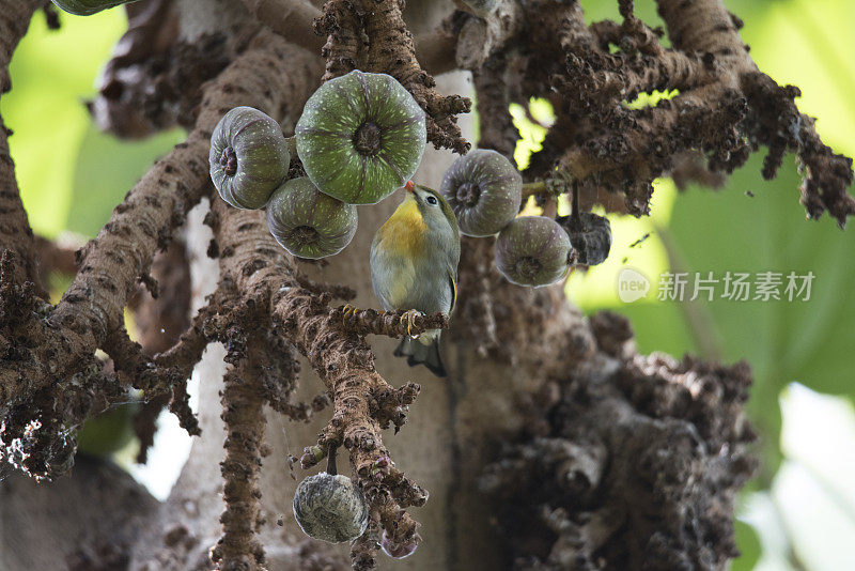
Set the gripper width for the large green fig at (x=360, y=137): how wide is it? Looks like 71 millimeters.
What's the length of the vector from the small bird at (x=418, y=266) to the large green fig at (x=360, y=137)? Roughly 86 millimeters.
Do you know how wide the brown fig fruit at (x=248, y=157) is? My estimate is 46 millimeters.
Teleop here, how wide is the small bird at (x=418, y=266) so I can set the jaws? Looks like 49 millimeters.
